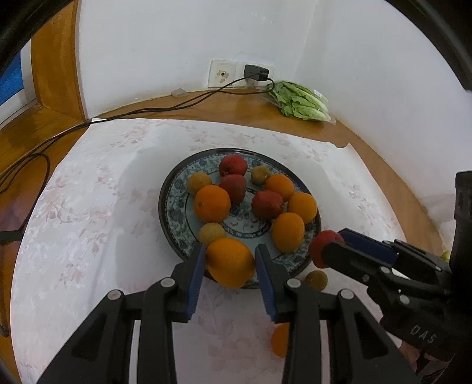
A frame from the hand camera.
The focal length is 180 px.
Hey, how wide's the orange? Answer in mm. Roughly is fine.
~32 mm

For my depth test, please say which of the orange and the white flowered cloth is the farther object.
the white flowered cloth

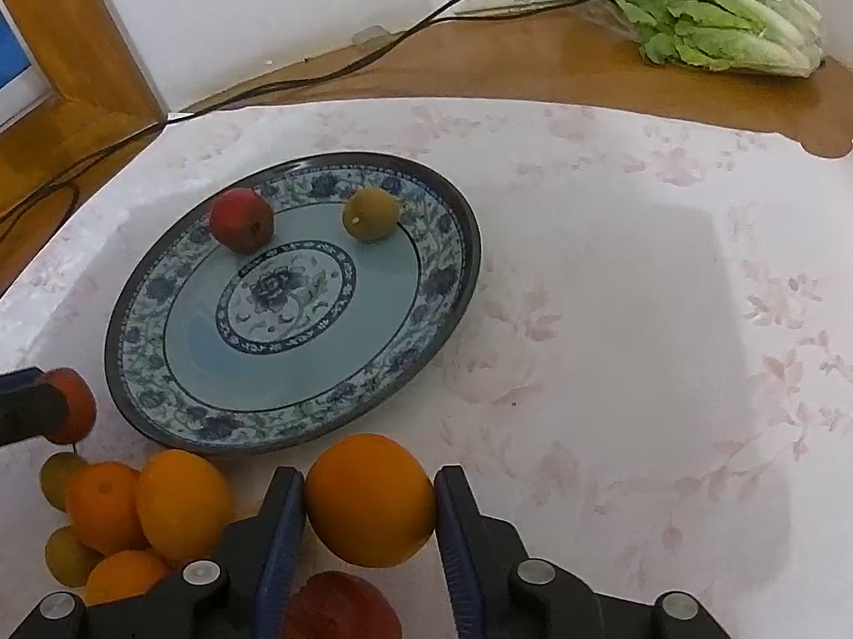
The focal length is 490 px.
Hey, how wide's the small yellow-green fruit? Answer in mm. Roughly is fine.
~26 mm

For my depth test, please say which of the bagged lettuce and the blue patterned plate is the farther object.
the bagged lettuce

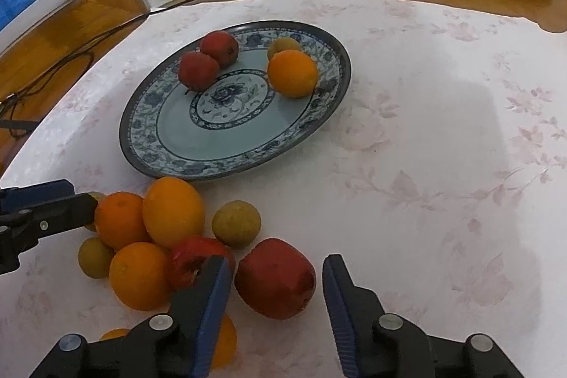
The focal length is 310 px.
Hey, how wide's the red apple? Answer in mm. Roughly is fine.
~32 mm

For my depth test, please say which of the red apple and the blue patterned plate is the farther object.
the blue patterned plate

